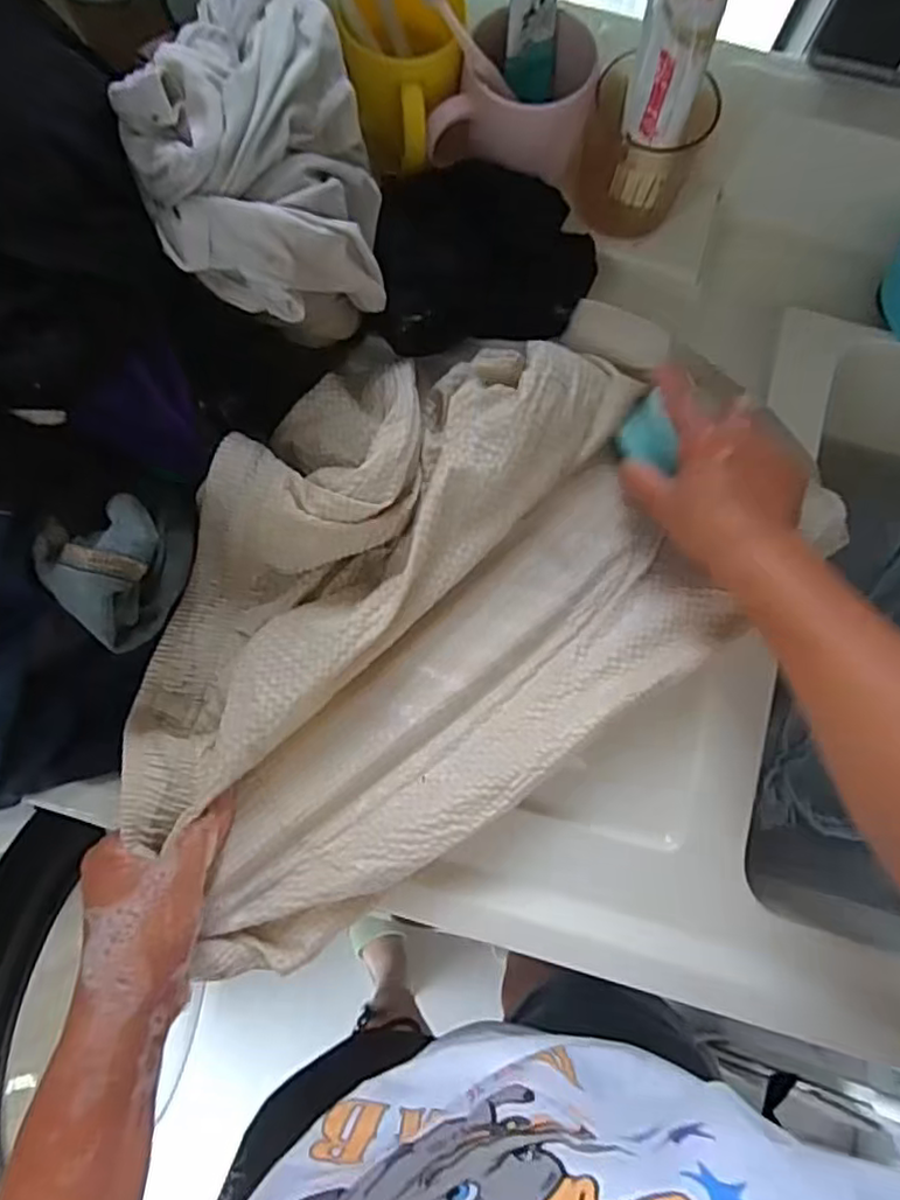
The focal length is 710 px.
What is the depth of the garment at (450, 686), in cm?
44.3
